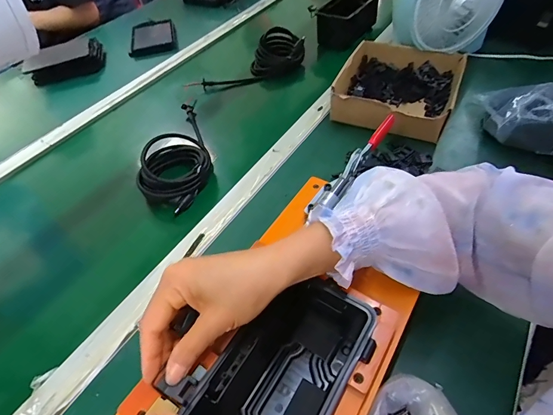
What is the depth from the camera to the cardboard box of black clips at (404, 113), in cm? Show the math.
Edges: (334, 80), (454, 106)
Actual span parallel to the image plane ≈ 24.0 cm
Apparent span = √((454 - 334)² + (106 - 80)²) = 123 px
Focal length ≈ 340 px
Distance = focal length × actual span / apparent span = 340 × 24.0 / 123 = 66.3 cm
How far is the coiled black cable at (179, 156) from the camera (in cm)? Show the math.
Edges: (182, 104), (182, 212)
Actual span parallel to the image plane ≈ 19.8 cm
Apparent span = 212 - 104 = 108 px
Distance = focal length × actual span / apparent span = 340 × 19.8 / 108 = 62.3 cm
